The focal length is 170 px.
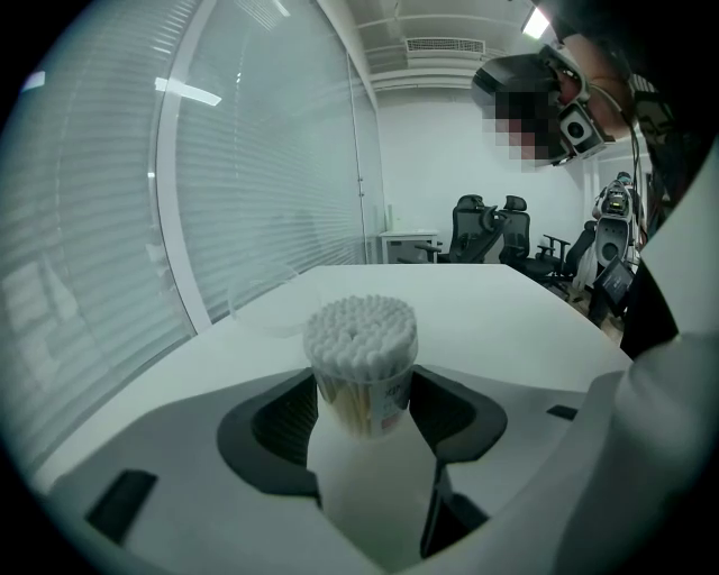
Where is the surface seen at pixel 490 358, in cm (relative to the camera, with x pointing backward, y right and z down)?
(-13.9, 13.1, 7.3)

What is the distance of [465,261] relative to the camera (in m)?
1.097

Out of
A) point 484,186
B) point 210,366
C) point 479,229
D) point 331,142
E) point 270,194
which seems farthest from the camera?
point 484,186

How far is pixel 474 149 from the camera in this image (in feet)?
5.026

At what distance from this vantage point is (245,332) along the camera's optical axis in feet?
0.742

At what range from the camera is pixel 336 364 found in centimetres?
6.1

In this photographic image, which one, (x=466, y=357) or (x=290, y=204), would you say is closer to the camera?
(x=466, y=357)

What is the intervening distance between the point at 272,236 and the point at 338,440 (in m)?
0.459

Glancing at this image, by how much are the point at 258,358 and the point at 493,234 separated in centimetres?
118.8

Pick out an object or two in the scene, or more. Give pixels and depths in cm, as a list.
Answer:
- white table [506,309]: 21.0 cm
- cotton swab container [362,337]: 6.8 cm

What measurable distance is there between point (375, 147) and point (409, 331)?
6.866ft

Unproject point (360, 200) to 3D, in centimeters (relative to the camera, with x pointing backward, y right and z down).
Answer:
(-106.1, -0.4, -57.8)

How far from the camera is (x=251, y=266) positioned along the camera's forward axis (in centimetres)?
35.6

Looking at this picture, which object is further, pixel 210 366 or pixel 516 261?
pixel 516 261

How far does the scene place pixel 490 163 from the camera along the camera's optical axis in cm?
154.0

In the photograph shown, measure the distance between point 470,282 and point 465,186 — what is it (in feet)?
7.011

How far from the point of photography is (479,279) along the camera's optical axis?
328mm

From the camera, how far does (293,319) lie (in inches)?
10.30
